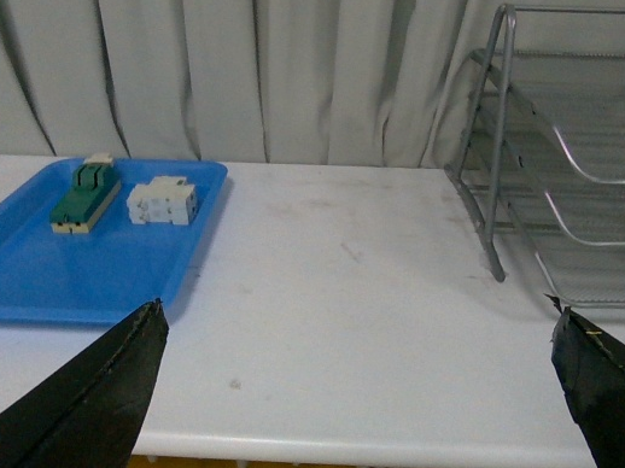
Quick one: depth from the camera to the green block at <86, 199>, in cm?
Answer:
60.6 centimeters
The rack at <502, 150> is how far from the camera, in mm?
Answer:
541 millimeters
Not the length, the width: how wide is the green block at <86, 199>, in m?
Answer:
0.056 meters
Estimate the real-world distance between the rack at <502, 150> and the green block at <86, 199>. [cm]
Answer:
50.7 centimeters
